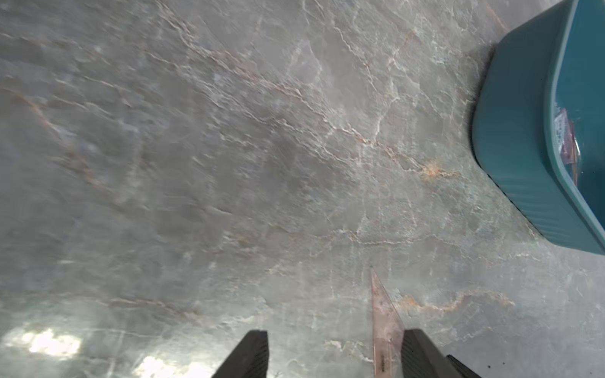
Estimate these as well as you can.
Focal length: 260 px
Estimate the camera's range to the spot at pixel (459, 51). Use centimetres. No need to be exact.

~22cm

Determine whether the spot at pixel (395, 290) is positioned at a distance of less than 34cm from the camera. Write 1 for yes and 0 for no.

1

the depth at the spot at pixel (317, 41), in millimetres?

~161mm

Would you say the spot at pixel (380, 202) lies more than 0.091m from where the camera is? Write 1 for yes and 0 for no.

1

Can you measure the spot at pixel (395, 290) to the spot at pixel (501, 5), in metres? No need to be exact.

~0.28m

